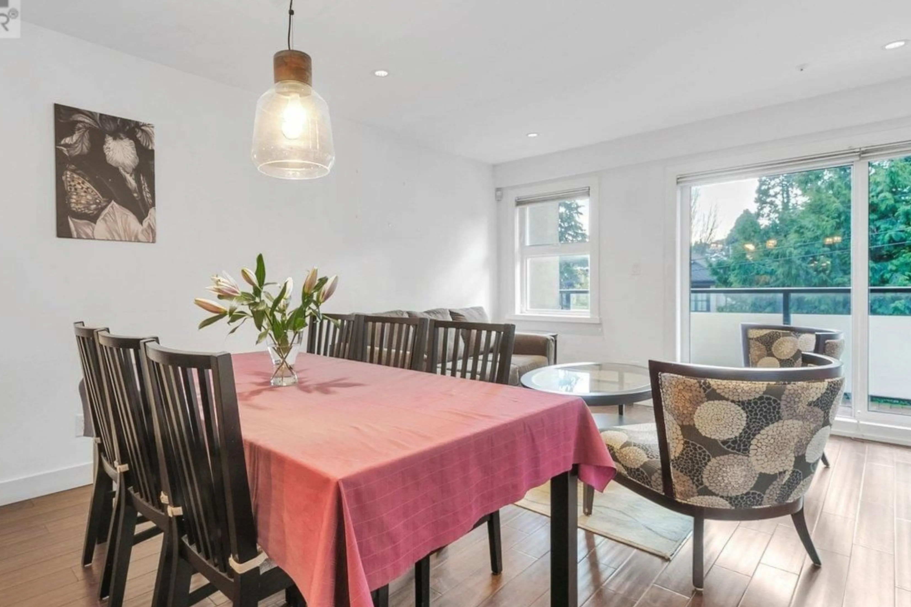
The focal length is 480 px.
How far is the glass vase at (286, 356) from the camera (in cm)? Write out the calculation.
Endpoints: (293, 334), (293, 385)
Physical size ~ 19.2 cm
Size in the image = 385 - 334 = 51 px
Depth = focal length * physical size / size in the image = 480 * 19.2 / 51 = 180.7 cm
